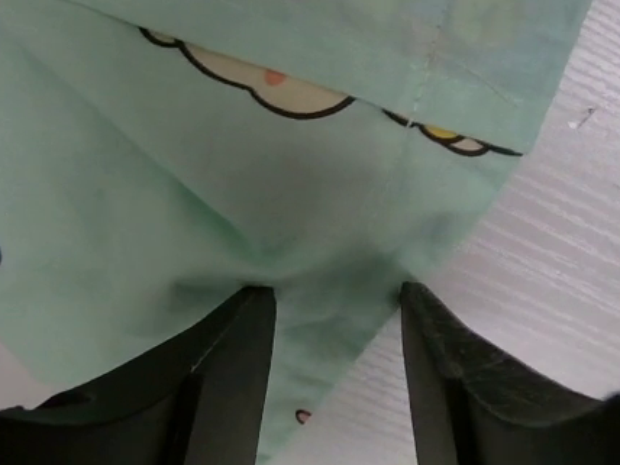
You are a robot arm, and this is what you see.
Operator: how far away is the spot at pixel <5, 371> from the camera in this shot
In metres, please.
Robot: 0.180 metres.
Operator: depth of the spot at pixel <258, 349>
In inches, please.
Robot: 5.0 inches.
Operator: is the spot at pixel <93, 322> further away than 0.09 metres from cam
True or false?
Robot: True.
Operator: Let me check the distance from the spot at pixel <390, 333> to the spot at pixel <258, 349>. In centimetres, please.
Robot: 4.1 centimetres.
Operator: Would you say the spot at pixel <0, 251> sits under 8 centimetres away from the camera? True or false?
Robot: False.
